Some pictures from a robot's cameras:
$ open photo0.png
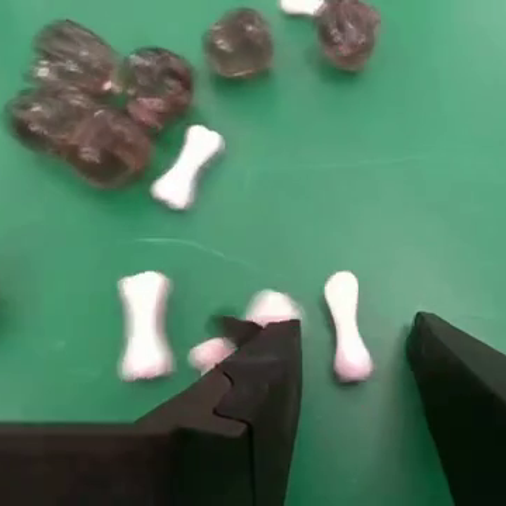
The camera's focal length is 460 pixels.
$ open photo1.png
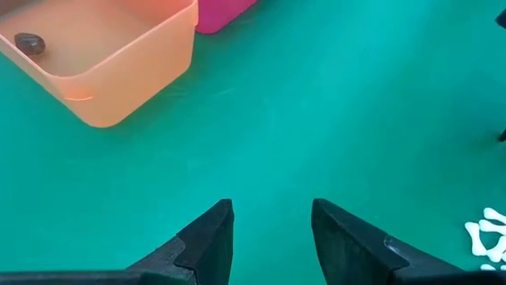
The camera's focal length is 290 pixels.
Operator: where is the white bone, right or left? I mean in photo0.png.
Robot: right
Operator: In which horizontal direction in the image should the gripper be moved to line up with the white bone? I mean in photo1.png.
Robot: right
